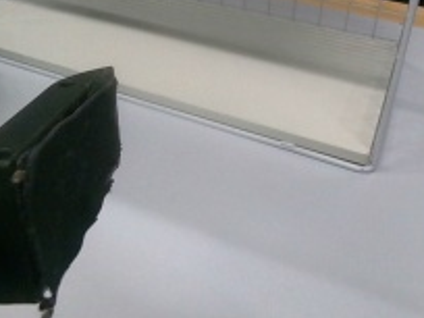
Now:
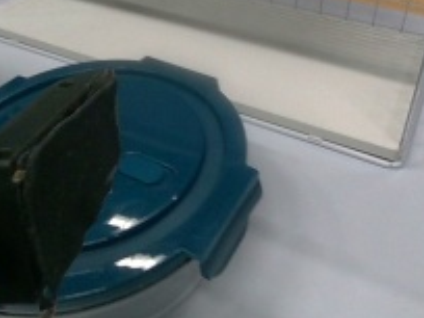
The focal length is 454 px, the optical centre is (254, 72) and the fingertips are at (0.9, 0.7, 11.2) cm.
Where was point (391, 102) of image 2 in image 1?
[362, 108]
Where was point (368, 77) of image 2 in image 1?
[340, 83]
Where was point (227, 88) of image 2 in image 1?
[199, 96]
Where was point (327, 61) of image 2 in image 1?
[299, 67]
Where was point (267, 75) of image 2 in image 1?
[239, 82]
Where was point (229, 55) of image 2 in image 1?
[202, 62]
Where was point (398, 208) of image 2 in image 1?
[369, 212]
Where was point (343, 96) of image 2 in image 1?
[315, 102]
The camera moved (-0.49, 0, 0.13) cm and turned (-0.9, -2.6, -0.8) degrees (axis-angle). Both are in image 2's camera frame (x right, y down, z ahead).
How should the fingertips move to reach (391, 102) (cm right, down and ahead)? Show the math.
In image 1: (362, 108)
Lens distortion: small
Without the rotation = (362, 108) rotated by (0.9, 2.6, 0.8) degrees = (383, 103)
Shift in x = 383 - 391 = -8 px, too small to triangulate
Estimated depth ≈ 32.9 cm
Right of the camera = (x - centre x) * depth / focal length = (391 - 254) * 32.9 / 454 = 9.9 cm
Down from the camera = (y - centre y) * depth / focal length = (102 - 72) * 32.9 / 454 = 2.2 cm
Offset = (right, down, depth) - fingertips = (9.9, 2.2, 32.9) - (0.9, 0.7, 11.2) = (9.0, 1.5, 21.7) cm
Between the fingers? no
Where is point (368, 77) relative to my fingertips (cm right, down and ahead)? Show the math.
In image 1: (340, 83)
Lens distortion: small
Without the rotation = (340, 83) rotated by (0.9, 2.6, 0.8) degrees = (361, 77)
Shift in x = 361 - 368 = -7 px, too small to triangulate
Estimated depth ≈ 35.3 cm
Right of the camera = (x - centre x) * depth / focal length = (368 - 254) * 35.3 / 454 = 8.9 cm
Down from the camera = (y - centre y) * depth / focal length = (77 - 72) * 35.3 / 454 = 0.4 cm
Offset = (right, down, depth) - fingertips = (8.9, 0.4, 35.3) - (0.9, 0.7, 11.2) = (8.0, -0.3, 24.1) cm
Between the fingers? no
